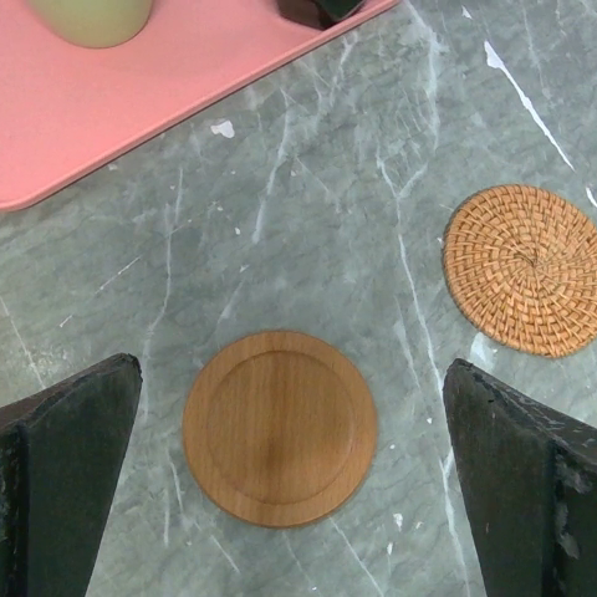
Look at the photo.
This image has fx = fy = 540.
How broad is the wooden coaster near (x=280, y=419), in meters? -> Probably around 0.090 m.
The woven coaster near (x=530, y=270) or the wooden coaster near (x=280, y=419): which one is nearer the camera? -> The wooden coaster.
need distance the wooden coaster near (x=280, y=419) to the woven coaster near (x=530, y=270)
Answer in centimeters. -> Estimated: 15.6 cm.
